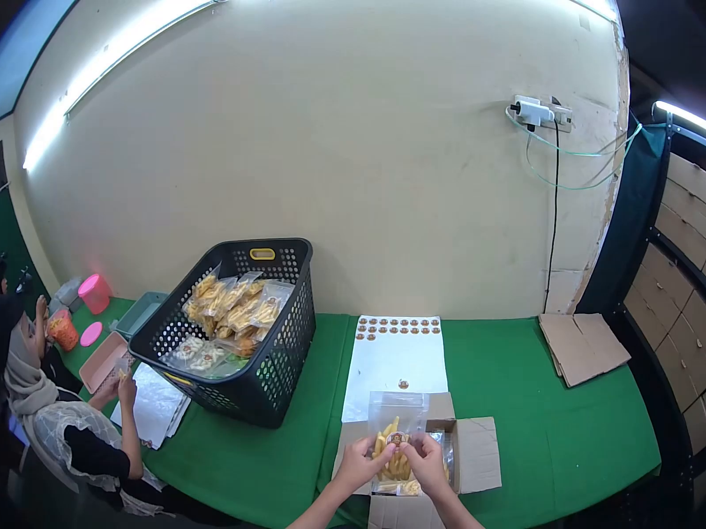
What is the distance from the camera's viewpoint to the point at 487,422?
1.736 feet

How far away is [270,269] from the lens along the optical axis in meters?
0.949

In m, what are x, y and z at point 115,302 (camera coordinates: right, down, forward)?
(-1.556, 0.237, 1.243)

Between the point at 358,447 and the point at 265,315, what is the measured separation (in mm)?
481

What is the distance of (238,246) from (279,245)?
0.176 meters

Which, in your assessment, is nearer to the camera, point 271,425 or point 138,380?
point 271,425

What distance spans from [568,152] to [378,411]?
83.8cm

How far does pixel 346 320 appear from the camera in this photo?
103.6cm

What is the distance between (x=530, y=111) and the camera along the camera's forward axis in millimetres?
501

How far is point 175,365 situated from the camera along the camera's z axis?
0.639 meters

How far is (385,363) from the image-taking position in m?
0.850

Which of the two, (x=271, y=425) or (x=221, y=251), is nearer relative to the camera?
(x=271, y=425)

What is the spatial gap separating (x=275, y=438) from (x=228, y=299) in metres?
0.449

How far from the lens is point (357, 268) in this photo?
94.2 centimetres

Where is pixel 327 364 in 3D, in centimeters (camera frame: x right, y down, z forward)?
(-8.5, 33.3, 86.0)

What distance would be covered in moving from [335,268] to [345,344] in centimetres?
27.5

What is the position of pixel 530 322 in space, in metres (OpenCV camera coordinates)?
(0.751, 0.241, 0.945)

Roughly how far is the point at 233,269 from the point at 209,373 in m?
0.456

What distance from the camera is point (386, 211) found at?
81.3 centimetres

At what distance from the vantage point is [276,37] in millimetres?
588

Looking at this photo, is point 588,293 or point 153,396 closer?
point 153,396
